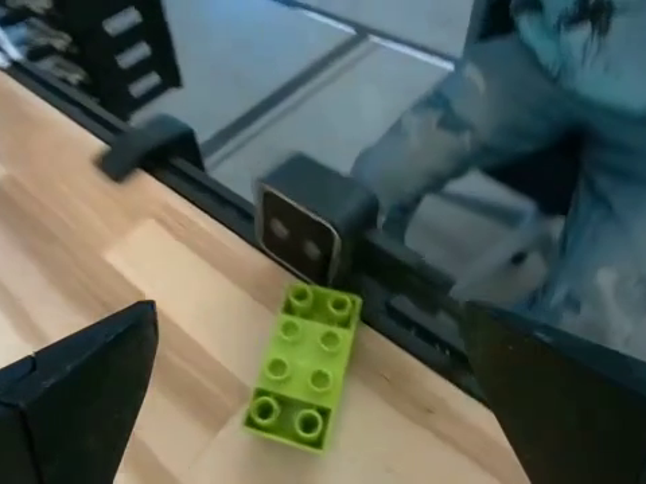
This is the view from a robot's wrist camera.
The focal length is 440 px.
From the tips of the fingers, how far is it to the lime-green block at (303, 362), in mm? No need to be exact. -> 59 mm
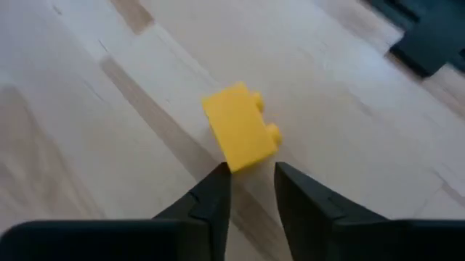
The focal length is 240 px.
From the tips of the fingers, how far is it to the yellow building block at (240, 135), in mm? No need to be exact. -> 28 mm
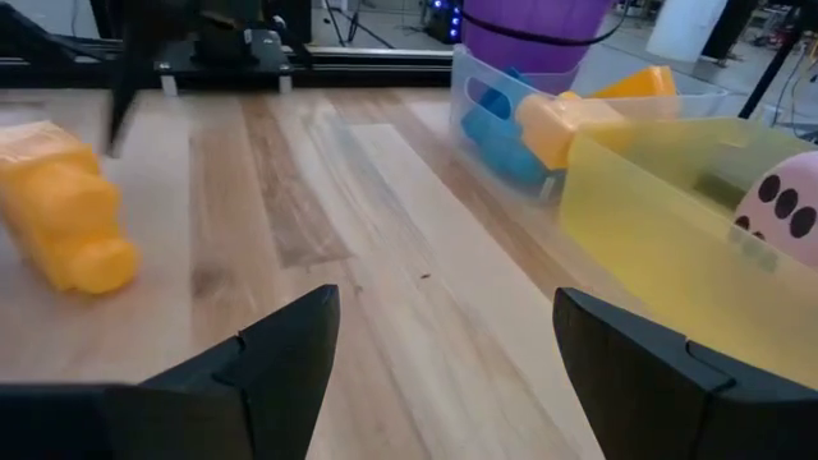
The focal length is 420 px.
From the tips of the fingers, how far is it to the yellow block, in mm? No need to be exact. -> 159 mm
